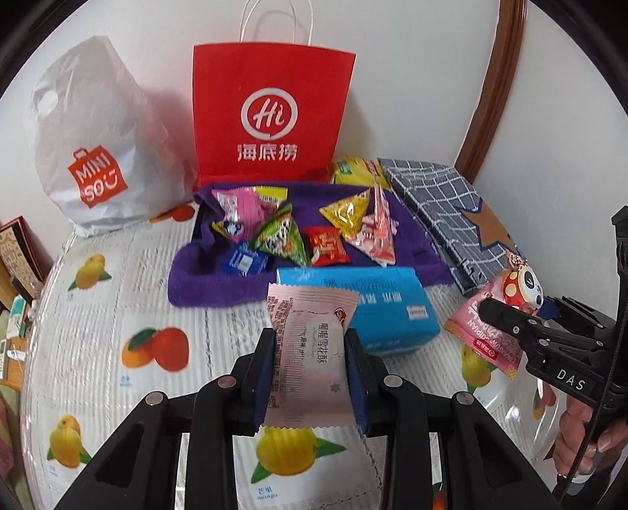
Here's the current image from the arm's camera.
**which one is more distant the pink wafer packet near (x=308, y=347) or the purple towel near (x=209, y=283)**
Probably the purple towel.

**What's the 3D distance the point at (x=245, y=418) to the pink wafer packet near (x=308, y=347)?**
Around 4.9cm, point to point.

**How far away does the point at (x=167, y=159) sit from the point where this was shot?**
That's 30.5cm.

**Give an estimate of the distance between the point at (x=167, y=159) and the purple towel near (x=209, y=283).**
roughly 22.6cm

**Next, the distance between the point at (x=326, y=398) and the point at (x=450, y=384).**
About 21.8cm apart.

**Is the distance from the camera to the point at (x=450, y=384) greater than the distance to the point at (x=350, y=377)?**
yes

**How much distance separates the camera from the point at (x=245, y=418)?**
Estimated at 5.9cm.

